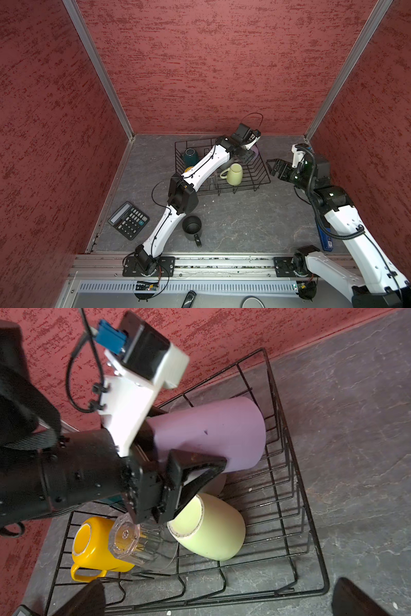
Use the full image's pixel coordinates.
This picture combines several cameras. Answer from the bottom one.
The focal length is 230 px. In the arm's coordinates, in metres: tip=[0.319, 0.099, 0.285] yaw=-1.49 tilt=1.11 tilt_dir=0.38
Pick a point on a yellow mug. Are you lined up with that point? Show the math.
Yellow mug: at (95, 546)
Going straight down, the gripper lands at: (327, 613)
Error right in the image ≈ -0.316 m
Error up in the image ≈ 0.085 m
Image right, in the arm's axes = (cos(yaw), sin(yaw)) = (cos(-1.49), sin(-1.49)) = (0.081, -0.997)
Image up, in the arm's axes = (-sin(yaw), cos(yaw)) = (0.997, 0.081)
Move = error right · image right + error up · image up = -0.316 · (0.081, -0.997) + 0.085 · (0.997, 0.081) = (0.059, 0.322) m
Target = tip + move = (0.319, 0.099) + (0.059, 0.322) = (0.378, 0.421) m
Length of the move = √(0.059² + 0.322²) = 0.327 m
Lined up (within 0.02 m)? 0.327 ≥ 0.02, so no
